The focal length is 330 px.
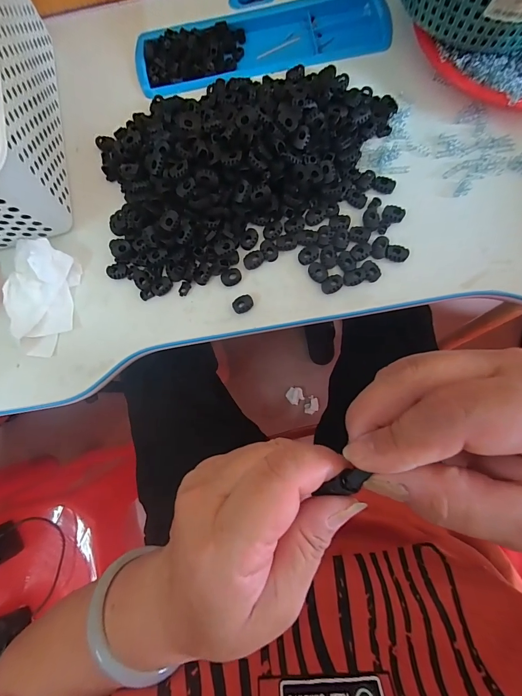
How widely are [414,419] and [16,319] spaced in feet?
1.273

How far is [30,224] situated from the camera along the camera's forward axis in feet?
1.082

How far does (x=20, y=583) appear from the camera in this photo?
514mm

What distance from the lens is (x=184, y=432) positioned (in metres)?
0.513

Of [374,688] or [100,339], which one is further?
[100,339]

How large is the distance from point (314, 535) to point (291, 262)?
26.8 cm

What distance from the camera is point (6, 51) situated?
0.967 feet

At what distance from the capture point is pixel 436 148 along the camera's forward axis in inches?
14.06

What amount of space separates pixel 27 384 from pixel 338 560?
34.4 cm

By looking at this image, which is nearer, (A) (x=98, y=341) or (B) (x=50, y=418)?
(A) (x=98, y=341)

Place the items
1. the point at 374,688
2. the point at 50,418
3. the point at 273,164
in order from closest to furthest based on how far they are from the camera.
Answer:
1. the point at 374,688
2. the point at 273,164
3. the point at 50,418

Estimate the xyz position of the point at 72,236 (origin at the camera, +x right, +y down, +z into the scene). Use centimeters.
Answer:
(-21.2, -12.6, 36.8)

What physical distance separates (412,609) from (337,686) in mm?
62

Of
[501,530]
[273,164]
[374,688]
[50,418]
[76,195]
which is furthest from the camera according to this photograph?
[50,418]

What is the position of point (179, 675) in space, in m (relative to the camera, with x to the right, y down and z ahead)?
(-0.047, 0.189, 0.189)

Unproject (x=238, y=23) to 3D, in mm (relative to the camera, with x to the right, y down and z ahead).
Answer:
(-28, -405, 407)

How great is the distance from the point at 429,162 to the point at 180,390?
1.455 ft

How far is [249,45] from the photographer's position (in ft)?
1.356

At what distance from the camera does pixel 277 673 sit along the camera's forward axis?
0.634ft

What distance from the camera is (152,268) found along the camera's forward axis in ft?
1.132

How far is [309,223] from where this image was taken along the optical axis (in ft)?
1.140

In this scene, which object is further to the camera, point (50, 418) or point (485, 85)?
point (50, 418)

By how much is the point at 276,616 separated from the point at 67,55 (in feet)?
1.968
